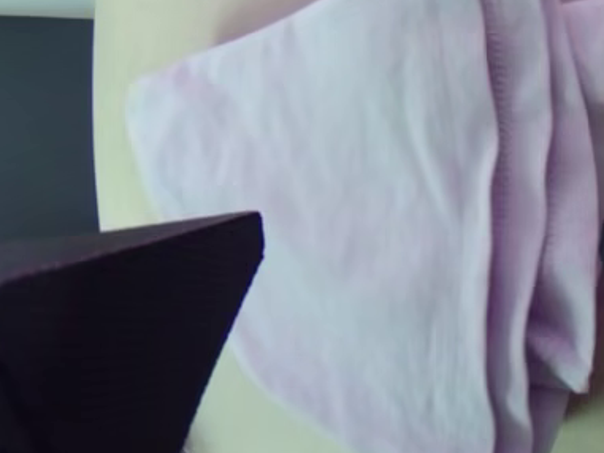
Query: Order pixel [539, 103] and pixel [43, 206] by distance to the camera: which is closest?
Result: pixel [539, 103]
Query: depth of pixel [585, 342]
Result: 12.7 centimetres from the camera.
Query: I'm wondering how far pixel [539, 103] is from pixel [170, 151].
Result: Around 21.7 centimetres, point to point.
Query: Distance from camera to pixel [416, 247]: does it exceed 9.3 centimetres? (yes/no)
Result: Yes
